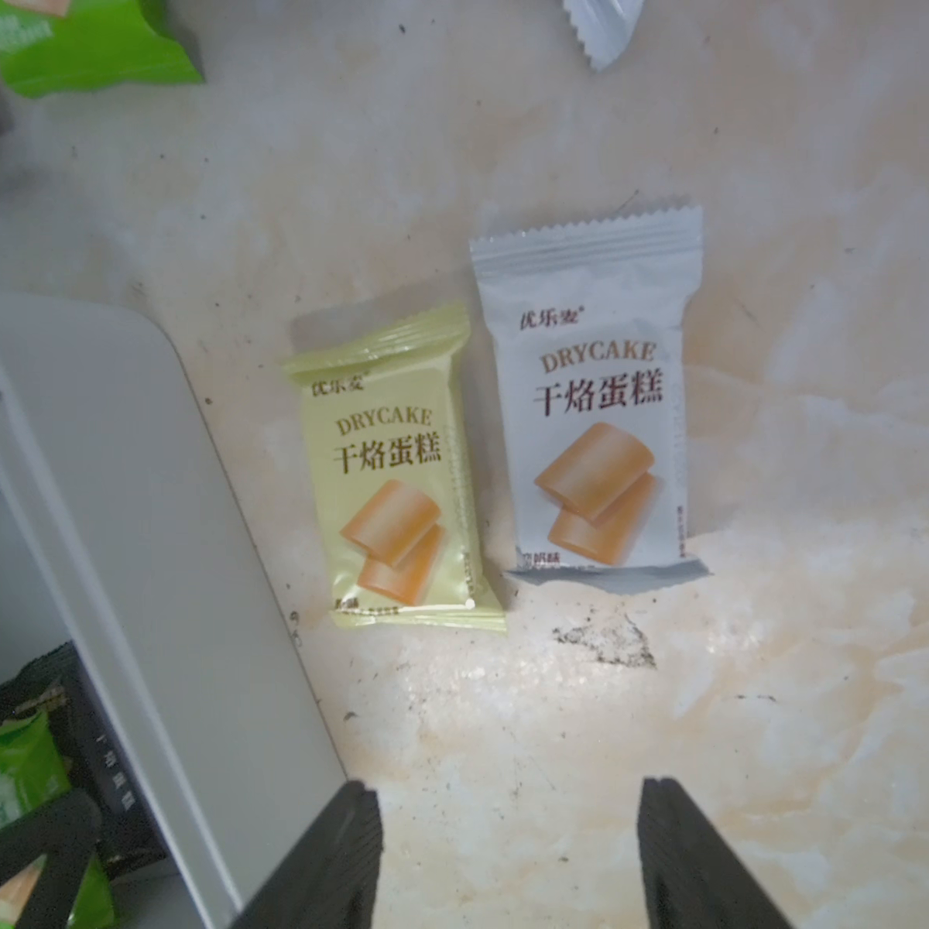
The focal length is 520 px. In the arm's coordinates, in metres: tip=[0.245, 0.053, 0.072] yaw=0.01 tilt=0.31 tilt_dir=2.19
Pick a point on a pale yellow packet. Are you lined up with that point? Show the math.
Pale yellow packet: pixel (380, 389)
Going straight down, the gripper lands at: (554, 620)
Gap right in the picture ≈ -0.045 m
Gap up in the picture ≈ 0.063 m
Picture right, in the arm's axes = (cos(yaw), sin(yaw)) = (cos(0.01), sin(0.01)) = (1.000, 0.010)
Picture up, in the arm's axes = (-sin(yaw), cos(yaw)) = (-0.010, 1.000)
Move = gap right × picture right + gap up × picture up = -0.045 × (1.000, 0.010) + 0.063 × (-0.010, 1.000) = (-0.046, 0.063) m
New position = tip + move = (0.245, 0.053) + (-0.046, 0.063) = (0.199, 0.116) m
Distance to move = √((-0.046)² + 0.063²) = 0.078 m
Lined up (within 0.02 m)? 0.078 ≥ 0.02, so no
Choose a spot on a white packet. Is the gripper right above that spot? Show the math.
White packet: pixel (587, 288)
Going straight down, the gripper lands at: (554, 620)
Gap right in the picture ≈ 0.008 m
Gap up in the picture ≈ 0.086 m
Picture right, in the arm's axes = (cos(yaw), sin(yaw)) = (cos(0.01), sin(0.01)) = (1.000, 0.010)
Picture up, in the arm's axes = (-sin(yaw), cos(yaw)) = (-0.010, 1.000)
Move = gap right × picture right + gap up × picture up = 0.008 × (1.000, 0.010) + 0.086 × (-0.010, 1.000) = (0.007, 0.086) m
New position = tip + move = (0.245, 0.053) + (0.007, 0.086) = (0.252, 0.139) m
Distance to move = √(0.007² + 0.086²) = 0.086 m
Lined up (within 0.02 m)? 0.086 ≥ 0.02, so no
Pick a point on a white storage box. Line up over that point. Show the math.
White storage box: pixel (8, 414)
Going straight down, the gripper lands at: (554, 620)
Gap right in the picture ≈ -0.114 m
Gap up in the picture ≈ 0.059 m
Picture right, in the arm's axes = (cos(yaw), sin(yaw)) = (cos(0.01), sin(0.01)) = (1.000, 0.010)
Picture up, in the arm's axes = (-sin(yaw), cos(yaw)) = (-0.010, 1.000)
Move = gap right × picture right + gap up × picture up = -0.114 × (1.000, 0.010) + 0.059 × (-0.010, 1.000) = (-0.115, 0.058) m
New position = tip + move = (0.245, 0.053) + (-0.115, 0.058) = (0.130, 0.111) m
Distance to move = √((-0.115)² + 0.058²) = 0.129 m
Lined up to begin with (within 0.02 m)? 0.129 ≥ 0.02, so no
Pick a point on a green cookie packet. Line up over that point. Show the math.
Green cookie packet: pixel (66, 43)
Going straight down, the gripper lands at: (554, 620)
Gap right in the picture ≈ -0.125 m
Gap up in the picture ≈ 0.143 m
Picture right, in the arm's axes = (cos(yaw), sin(yaw)) = (cos(0.01), sin(0.01)) = (1.000, 0.010)
Picture up, in the arm's axes = (-sin(yaw), cos(yaw)) = (-0.010, 1.000)
Move = gap right × picture right + gap up × picture up = -0.125 × (1.000, 0.010) + 0.143 × (-0.010, 1.000) = (-0.126, 0.142) m
New position = tip + move = (0.245, 0.053) + (-0.126, 0.142) = (0.119, 0.195) m
Distance to move = √((-0.126)² + 0.142²) = 0.190 m
Lined up to begin with (within 0.02 m)? 0.190 ≥ 0.02, so no
